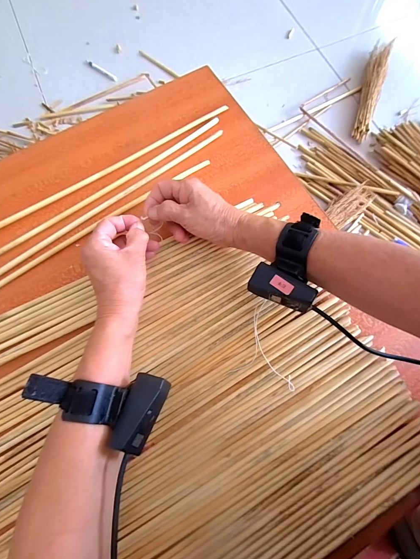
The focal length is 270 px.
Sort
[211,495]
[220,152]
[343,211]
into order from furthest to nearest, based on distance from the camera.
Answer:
[343,211] > [220,152] > [211,495]

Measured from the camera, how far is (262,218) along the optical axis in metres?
0.317

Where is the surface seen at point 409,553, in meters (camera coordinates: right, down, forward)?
(0.332, 0.456, 0.447)

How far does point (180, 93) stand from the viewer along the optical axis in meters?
0.473

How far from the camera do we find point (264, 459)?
1.043ft

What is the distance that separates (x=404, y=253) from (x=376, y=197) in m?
0.511

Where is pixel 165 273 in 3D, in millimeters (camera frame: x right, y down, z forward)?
(-61, -9, 382)

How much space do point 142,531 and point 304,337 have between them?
29.0cm

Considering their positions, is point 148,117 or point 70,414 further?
point 148,117

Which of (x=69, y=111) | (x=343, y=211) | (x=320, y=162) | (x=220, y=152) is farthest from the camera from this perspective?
(x=69, y=111)

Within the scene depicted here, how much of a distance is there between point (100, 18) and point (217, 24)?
0.369 m

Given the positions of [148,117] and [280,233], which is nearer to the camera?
[280,233]

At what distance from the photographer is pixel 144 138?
0.458 metres

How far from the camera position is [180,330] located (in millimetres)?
361

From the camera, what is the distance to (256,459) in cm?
31.8

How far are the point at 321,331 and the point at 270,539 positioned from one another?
0.239 metres

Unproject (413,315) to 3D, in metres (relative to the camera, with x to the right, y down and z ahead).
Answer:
(0.178, 0.032, 0.236)

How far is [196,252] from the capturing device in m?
0.389

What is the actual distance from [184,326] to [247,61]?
84.9 cm

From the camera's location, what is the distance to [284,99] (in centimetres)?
76.0

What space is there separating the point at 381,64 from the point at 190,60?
0.536 metres

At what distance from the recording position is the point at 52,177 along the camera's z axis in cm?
44.3
